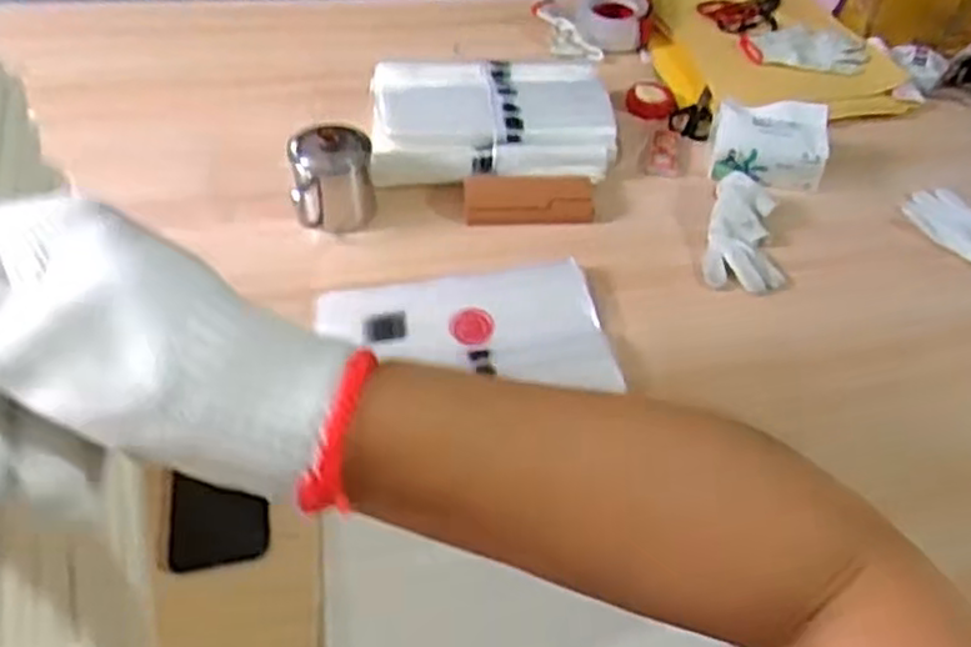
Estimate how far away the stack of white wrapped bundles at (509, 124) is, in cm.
105.6
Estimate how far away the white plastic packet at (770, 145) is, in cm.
104.6
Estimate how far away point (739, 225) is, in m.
0.967
